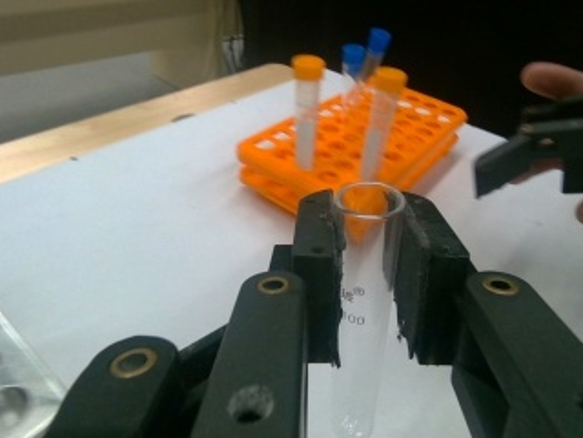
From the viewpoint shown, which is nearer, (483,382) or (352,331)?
(483,382)

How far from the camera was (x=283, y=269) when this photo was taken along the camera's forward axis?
0.286 feet

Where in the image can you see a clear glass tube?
[365, 302]

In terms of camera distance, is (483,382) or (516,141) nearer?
(483,382)

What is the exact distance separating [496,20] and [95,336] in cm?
105.2

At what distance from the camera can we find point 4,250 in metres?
0.290

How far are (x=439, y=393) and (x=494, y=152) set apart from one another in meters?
0.145

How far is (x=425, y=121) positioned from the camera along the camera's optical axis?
1.301 ft

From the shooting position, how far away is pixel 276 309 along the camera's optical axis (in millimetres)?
66

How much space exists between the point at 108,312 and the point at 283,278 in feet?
0.725

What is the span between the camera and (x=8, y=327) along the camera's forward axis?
0.539ft

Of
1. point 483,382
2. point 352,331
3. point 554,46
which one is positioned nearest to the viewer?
point 483,382

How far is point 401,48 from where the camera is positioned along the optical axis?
1.145 m

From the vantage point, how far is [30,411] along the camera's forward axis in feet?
0.454

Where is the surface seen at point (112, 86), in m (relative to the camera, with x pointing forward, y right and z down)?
(2.092, -0.913, -0.676)

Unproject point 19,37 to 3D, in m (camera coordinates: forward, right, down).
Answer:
(1.322, -0.863, -0.577)

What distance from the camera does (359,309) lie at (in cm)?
9.3

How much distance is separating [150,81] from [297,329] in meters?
2.360
